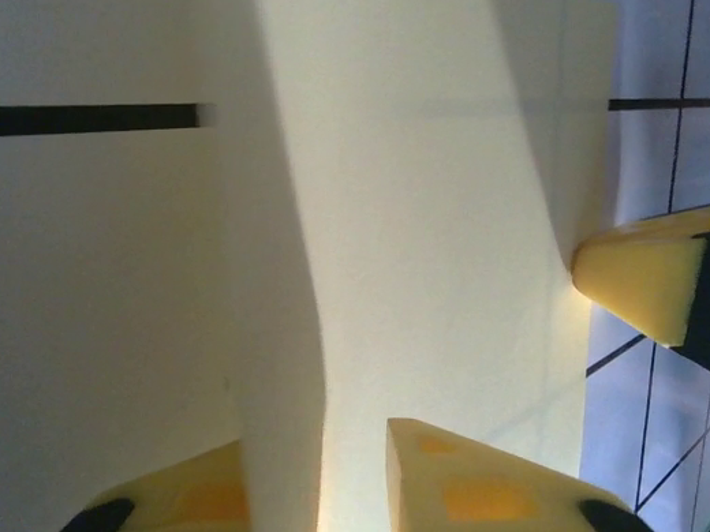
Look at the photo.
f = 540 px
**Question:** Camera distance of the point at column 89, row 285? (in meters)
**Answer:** 0.084 m

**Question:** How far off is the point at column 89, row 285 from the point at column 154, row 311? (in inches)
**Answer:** 0.5 in

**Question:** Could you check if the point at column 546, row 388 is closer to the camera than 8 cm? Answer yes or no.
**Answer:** no

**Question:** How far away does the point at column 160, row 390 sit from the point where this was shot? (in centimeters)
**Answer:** 9.5 cm

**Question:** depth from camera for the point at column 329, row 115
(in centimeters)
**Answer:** 10.8 cm

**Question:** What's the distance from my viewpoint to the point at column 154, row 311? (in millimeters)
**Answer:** 92 mm

